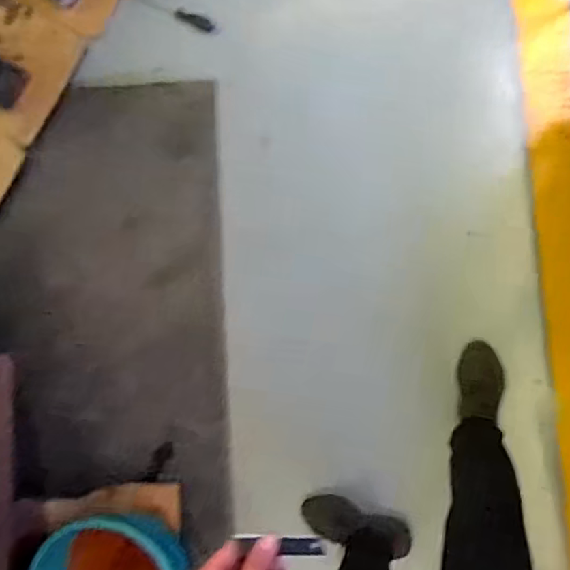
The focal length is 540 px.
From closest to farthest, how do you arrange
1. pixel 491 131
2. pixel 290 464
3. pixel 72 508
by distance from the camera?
1. pixel 491 131
2. pixel 290 464
3. pixel 72 508

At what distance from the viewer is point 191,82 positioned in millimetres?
1615

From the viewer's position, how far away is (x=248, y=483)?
4.933 feet

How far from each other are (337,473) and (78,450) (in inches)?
29.09

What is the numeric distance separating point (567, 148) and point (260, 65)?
2.739ft

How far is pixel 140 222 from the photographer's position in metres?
1.911

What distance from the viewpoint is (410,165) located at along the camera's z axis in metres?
1.348

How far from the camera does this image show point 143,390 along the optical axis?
5.485 feet

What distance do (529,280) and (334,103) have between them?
2.257 ft

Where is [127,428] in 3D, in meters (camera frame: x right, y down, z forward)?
(-0.420, 0.403, 1.669)

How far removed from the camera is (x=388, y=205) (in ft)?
4.531

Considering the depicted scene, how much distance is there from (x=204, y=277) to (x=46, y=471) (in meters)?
0.687

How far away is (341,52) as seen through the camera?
141.4cm

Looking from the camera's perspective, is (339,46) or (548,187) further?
(339,46)

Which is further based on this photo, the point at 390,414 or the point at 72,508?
the point at 72,508

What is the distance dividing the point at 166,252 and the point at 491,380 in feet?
3.945

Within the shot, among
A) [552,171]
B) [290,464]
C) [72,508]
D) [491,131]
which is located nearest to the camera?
[552,171]

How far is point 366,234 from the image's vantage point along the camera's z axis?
55.39 inches

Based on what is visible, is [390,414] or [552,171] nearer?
[552,171]

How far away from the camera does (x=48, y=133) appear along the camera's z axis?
5.615 feet

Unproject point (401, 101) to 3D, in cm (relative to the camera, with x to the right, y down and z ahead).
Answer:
(31.5, -48.6, 137.3)

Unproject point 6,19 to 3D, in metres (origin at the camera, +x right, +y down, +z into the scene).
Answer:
(-0.778, -0.778, 1.732)

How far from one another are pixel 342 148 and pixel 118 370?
2.927 ft
